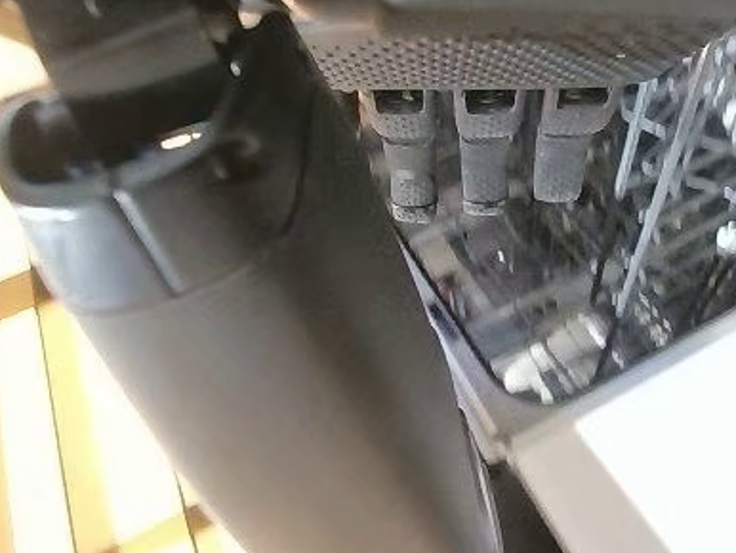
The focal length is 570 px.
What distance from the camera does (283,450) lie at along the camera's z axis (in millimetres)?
66

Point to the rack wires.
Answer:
(715, 195)

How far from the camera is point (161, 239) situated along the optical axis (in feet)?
0.171

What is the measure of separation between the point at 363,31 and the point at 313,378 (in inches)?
1.75

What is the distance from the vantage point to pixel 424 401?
0.244 feet

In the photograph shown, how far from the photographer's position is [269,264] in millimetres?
56

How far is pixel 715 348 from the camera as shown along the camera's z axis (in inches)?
12.52

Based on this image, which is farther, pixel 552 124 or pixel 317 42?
pixel 552 124

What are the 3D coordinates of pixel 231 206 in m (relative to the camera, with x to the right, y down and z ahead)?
(-0.012, -0.006, 0.053)

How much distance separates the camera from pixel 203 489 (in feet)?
0.237

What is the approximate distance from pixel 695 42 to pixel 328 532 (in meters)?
0.077

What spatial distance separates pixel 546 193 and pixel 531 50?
0.061 m

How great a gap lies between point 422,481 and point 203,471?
0.092ft

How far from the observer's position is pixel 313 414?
0.065m

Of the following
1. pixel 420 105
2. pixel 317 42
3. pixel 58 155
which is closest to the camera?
pixel 58 155

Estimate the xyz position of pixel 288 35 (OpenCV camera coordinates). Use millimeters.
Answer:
(-8, -24, 60)

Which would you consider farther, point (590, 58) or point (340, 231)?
point (590, 58)

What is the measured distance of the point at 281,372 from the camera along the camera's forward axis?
6.1 cm
